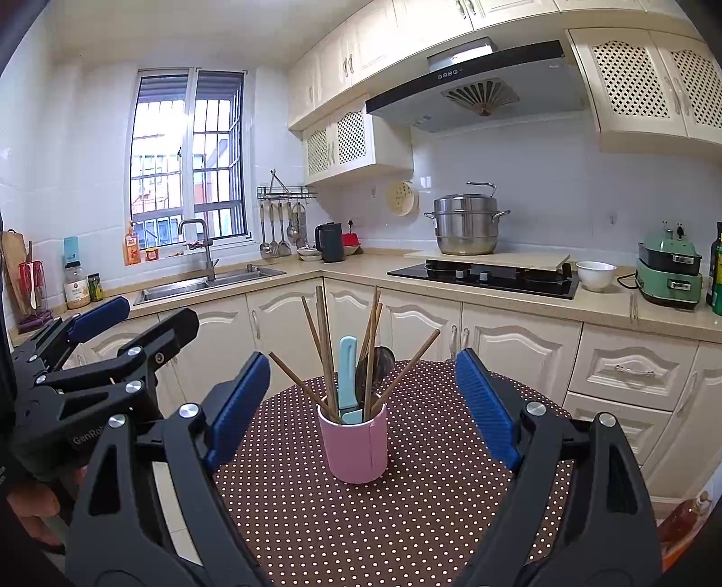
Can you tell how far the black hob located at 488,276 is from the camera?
About 0.894 m.
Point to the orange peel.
No orange peel in this image.
